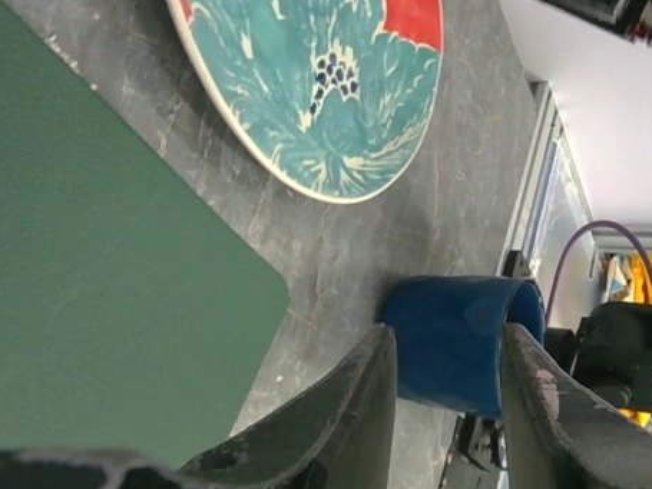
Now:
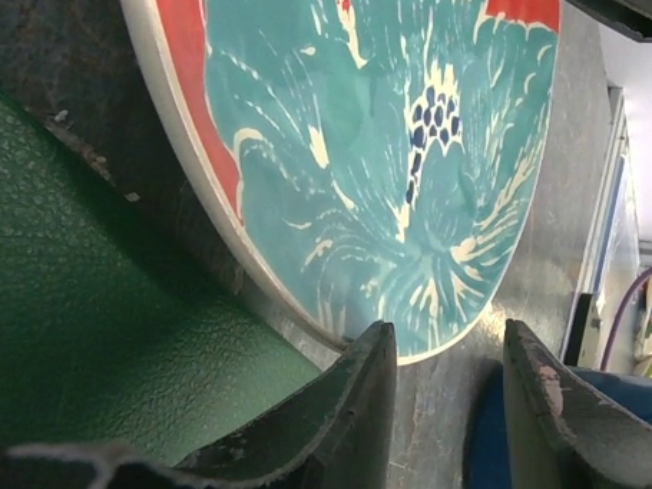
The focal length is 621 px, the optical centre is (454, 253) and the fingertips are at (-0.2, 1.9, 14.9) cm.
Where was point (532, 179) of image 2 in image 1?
[416, 141]
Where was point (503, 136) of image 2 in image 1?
[394, 110]
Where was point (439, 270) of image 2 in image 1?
[330, 162]
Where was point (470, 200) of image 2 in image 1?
[363, 136]
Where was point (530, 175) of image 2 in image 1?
[415, 138]
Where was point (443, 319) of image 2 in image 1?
[328, 184]
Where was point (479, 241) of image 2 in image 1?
[367, 163]
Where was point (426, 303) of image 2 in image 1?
[316, 171]
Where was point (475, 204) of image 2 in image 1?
[367, 141]
